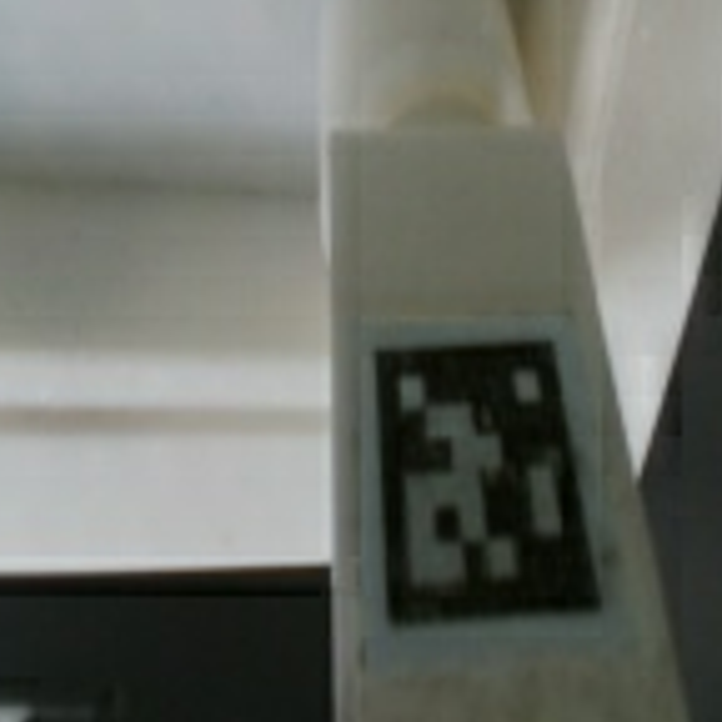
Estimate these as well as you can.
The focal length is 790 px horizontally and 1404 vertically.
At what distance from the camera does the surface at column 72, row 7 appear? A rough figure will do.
13 centimeters.

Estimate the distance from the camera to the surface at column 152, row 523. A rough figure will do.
14 centimeters.

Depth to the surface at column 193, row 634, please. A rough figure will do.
20 centimeters.

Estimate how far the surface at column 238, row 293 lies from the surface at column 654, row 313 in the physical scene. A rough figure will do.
7 centimeters.

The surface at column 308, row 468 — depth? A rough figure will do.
14 centimeters.

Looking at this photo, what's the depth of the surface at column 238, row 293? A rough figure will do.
14 centimeters.

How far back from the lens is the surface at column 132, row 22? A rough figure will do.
13 centimeters.

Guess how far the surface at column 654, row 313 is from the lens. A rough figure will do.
13 centimeters.

